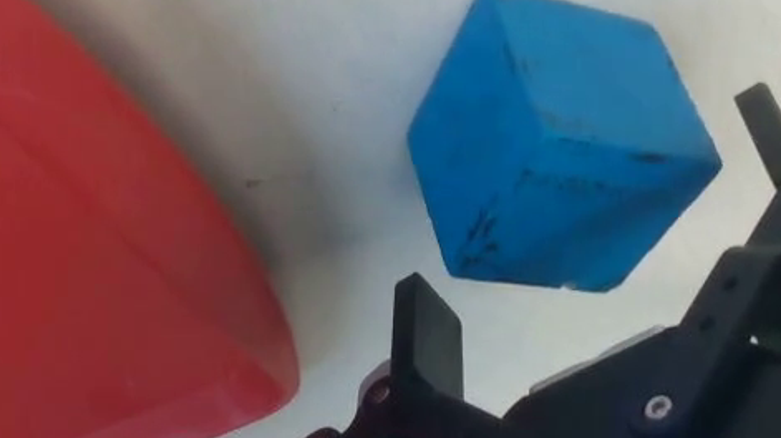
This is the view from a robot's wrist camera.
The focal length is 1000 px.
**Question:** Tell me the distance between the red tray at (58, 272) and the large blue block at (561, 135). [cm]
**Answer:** about 14.8 cm

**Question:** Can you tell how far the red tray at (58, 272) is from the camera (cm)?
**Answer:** about 27.7 cm

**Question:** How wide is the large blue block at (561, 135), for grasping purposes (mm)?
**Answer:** about 75 mm

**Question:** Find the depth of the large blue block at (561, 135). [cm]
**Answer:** about 20.9 cm

